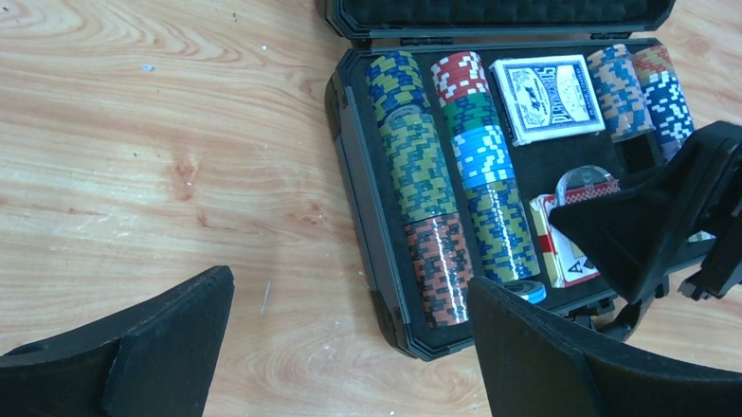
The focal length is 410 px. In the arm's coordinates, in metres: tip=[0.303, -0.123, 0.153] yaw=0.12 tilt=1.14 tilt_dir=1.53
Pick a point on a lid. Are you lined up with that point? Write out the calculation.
Lid: at (365, 19)
Spot straight below the gripper: (284, 303)
Offset right in the picture ≈ 0.033 m
Offset up in the picture ≈ 0.186 m
Picture right, in the arm's axes = (cos(yaw), sin(yaw)) = (cos(0.12), sin(0.12)) = (0.993, 0.120)
Picture up, in the arm's axes = (-sin(yaw), cos(yaw)) = (-0.120, 0.993)
Move = offset right × picture right + offset up × picture up = 0.033 × (0.993, 0.120) + 0.186 × (-0.120, 0.993) = (0.010, 0.189) m
Goal = tip + move = (0.303, -0.123) + (0.010, 0.189) = (0.313, 0.066) m
Distance to move = √(0.010² + 0.189²) = 0.189 m
Lined up (within 0.02 m)? 0.189 ≥ 0.02, so no
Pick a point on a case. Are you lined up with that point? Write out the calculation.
Case: at (420, 27)
Spot straight below the gripper: (284, 303)
Offset right in the picture ≈ 0.076 m
Offset up in the picture ≈ 0.194 m
Picture right, in the arm's axes = (cos(yaw), sin(yaw)) = (cos(0.12), sin(0.12)) = (0.993, 0.120)
Picture up, in the arm's axes = (-sin(yaw), cos(yaw)) = (-0.120, 0.993)
Move = offset right × picture right + offset up × picture up = 0.076 × (0.993, 0.120) + 0.194 × (-0.120, 0.993) = (0.052, 0.202) m
Goal = tip + move = (0.303, -0.123) + (0.052, 0.202) = (0.355, 0.079) m
Distance to move = √(0.052² + 0.202²) = 0.209 m
Lined up (within 0.02 m)? 0.209 ≥ 0.02, so no
